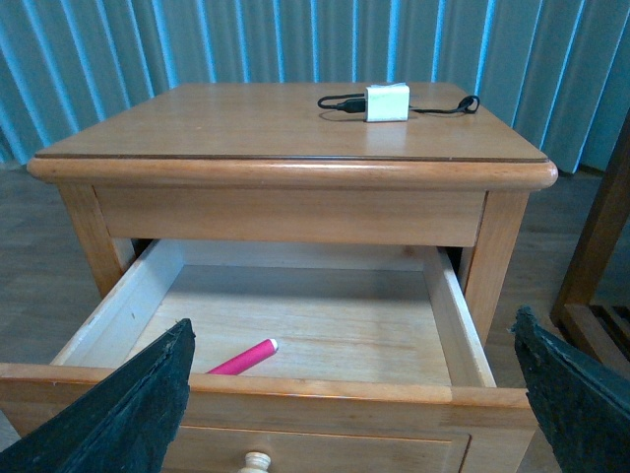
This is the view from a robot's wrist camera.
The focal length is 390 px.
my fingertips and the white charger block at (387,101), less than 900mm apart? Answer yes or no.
yes
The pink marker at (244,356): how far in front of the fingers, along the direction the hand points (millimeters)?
213
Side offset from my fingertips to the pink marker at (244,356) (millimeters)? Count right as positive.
-82
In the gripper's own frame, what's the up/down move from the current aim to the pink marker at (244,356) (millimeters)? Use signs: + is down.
+234
